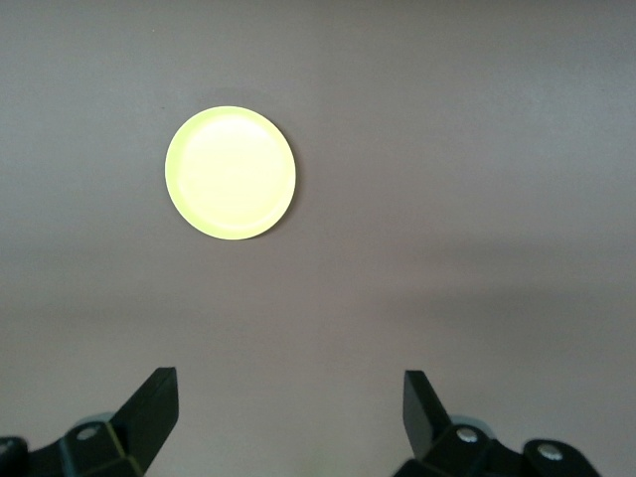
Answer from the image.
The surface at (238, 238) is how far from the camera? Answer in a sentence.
That's 563mm.
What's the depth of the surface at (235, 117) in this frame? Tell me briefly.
Close to 524mm.
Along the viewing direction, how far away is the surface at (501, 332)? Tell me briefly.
572mm, roughly.
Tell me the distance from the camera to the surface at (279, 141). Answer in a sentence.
It's about 525mm away.
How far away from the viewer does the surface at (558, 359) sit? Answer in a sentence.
The camera is 576mm from the surface at (558, 359).
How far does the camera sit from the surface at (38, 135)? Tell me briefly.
Around 548mm.
